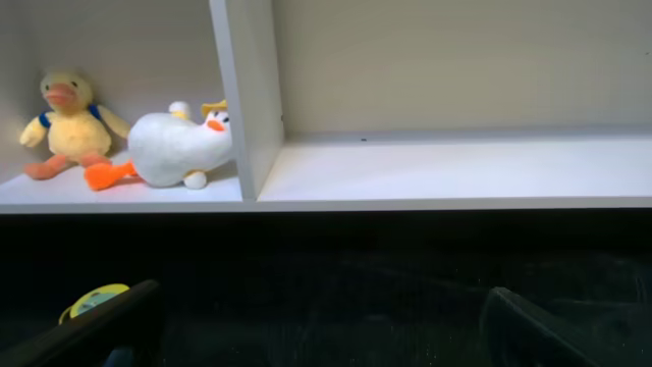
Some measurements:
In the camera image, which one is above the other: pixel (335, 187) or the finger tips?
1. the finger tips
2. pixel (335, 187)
2.
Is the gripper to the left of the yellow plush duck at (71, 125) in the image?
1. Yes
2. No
2.
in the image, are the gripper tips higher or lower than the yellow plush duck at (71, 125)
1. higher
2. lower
2.
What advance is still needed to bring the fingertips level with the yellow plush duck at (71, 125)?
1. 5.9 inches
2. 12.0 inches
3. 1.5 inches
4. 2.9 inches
2.
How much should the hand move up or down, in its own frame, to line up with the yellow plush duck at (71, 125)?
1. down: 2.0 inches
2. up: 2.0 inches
1.
